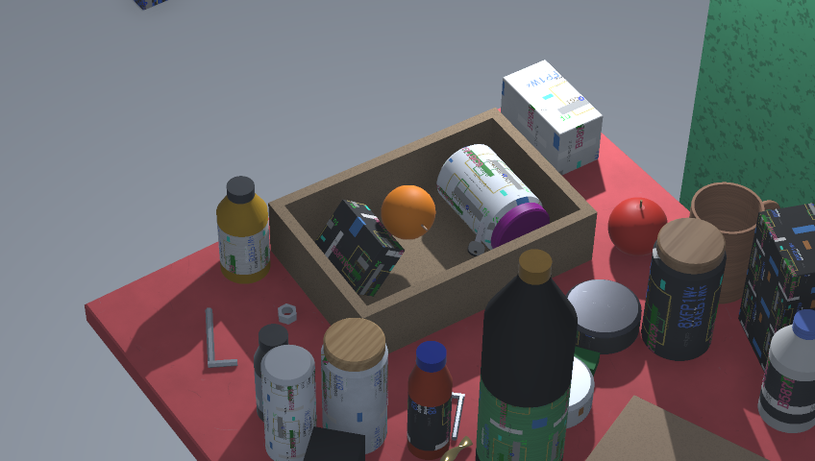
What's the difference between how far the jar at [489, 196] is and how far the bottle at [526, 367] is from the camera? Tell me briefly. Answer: Just about 35 cm.
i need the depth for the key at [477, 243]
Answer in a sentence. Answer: I'd say 222 cm.
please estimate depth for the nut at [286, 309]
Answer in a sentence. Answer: I'd say 222 cm.
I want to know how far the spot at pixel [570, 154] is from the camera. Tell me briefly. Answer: Close to 236 cm.
